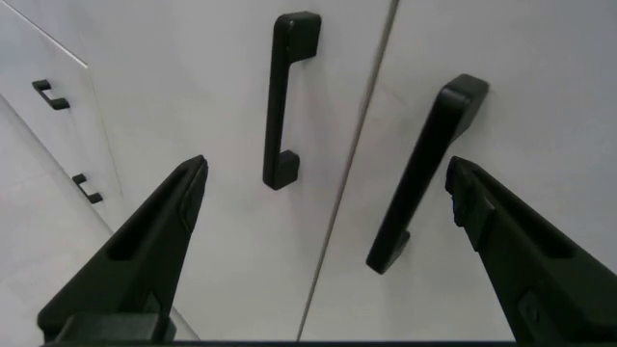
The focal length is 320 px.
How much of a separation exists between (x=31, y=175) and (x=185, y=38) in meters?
1.059

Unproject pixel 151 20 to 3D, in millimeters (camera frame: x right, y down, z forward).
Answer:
(-111, -110, 227)

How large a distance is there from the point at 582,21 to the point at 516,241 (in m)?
0.057

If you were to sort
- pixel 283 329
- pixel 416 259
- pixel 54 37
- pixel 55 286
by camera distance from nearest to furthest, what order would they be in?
pixel 416 259
pixel 283 329
pixel 54 37
pixel 55 286

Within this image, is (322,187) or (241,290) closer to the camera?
(322,187)

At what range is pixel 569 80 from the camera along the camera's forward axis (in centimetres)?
8.4

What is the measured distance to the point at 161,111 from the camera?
0.903ft

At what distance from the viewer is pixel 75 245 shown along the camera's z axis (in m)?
0.792

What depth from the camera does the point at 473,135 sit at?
10.7cm

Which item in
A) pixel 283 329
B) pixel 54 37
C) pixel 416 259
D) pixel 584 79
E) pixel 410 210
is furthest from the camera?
pixel 54 37

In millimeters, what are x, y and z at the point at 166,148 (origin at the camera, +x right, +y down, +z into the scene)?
(-132, -23, 300)

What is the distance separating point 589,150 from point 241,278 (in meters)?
0.269

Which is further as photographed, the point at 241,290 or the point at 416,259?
the point at 241,290

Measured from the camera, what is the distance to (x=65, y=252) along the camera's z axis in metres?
0.775

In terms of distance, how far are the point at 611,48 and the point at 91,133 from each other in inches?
23.03

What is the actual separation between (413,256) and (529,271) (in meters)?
0.071

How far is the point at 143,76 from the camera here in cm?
27.4

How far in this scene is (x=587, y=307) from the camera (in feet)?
0.201

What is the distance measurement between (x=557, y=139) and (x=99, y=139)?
54.0 centimetres

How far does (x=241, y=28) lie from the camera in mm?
165

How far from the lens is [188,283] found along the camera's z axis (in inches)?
16.98

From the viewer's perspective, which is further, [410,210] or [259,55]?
[259,55]

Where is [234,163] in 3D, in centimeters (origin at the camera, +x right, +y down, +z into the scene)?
(-5.0, -0.7, 22.2)
